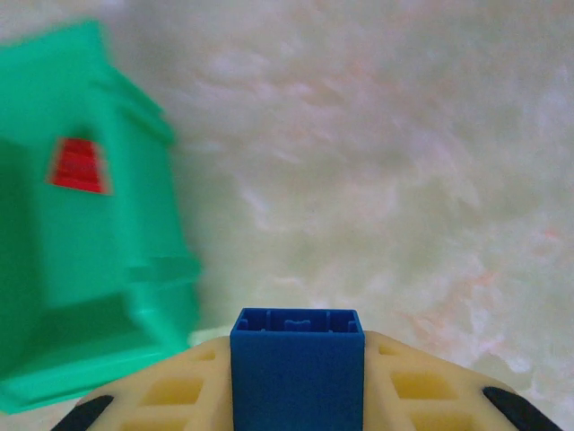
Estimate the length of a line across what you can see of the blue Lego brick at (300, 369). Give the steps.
Physical size ~ 2.8 cm
Edges: (231, 369), (363, 369)
Apparent size = 363 - 231 = 132 px
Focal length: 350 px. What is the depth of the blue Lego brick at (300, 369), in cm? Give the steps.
Distance = focal length * physical size / apparent size = 350 * 2.8 / 132 = 7.4 cm
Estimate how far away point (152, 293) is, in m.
0.148
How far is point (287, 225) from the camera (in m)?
0.223
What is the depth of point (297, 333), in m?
0.076
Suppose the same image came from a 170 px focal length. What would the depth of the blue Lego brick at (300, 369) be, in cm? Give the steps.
Distance = focal length * physical size / apparent size = 170 * 2.8 / 132 = 3.6 cm
